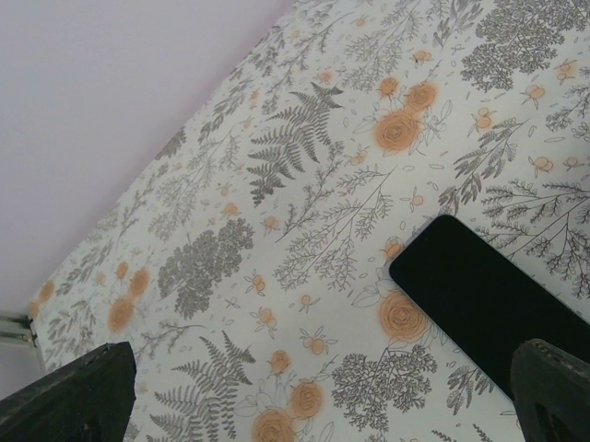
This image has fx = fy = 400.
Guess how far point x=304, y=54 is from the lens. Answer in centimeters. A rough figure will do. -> 48 cm
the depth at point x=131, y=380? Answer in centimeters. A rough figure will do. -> 10 cm
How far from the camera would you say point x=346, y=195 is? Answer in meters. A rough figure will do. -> 0.38 m
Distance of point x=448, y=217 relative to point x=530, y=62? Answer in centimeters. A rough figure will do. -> 16 cm
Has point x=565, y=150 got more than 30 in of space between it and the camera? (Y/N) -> N
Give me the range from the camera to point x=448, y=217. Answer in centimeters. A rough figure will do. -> 31 cm
